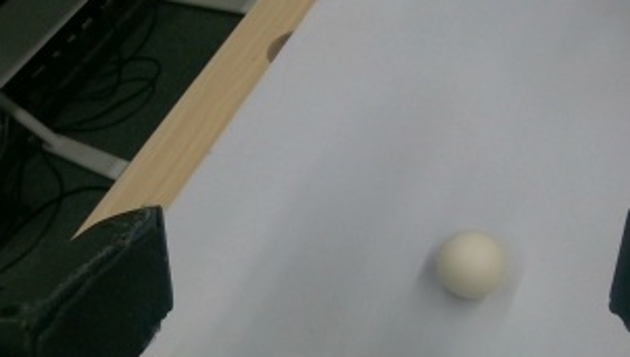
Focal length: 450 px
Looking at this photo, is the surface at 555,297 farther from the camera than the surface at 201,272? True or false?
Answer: False.
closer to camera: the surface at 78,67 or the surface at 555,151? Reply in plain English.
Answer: The surface at 555,151 is the nearer one.
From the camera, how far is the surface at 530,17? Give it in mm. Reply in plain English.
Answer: Its depth is about 377 millimeters.
